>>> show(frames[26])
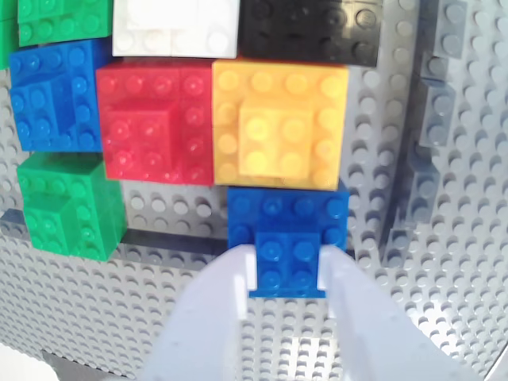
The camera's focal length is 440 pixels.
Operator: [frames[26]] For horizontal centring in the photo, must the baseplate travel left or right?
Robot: right
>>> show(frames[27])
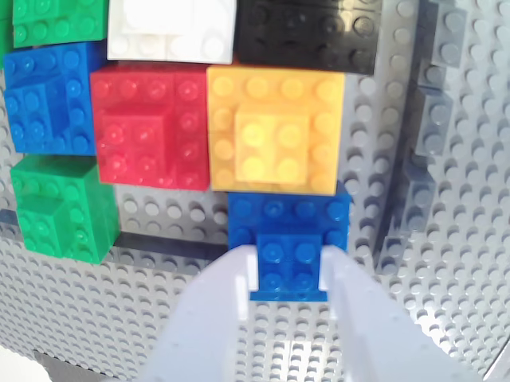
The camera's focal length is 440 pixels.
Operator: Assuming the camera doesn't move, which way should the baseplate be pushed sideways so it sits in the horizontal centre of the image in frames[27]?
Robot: left
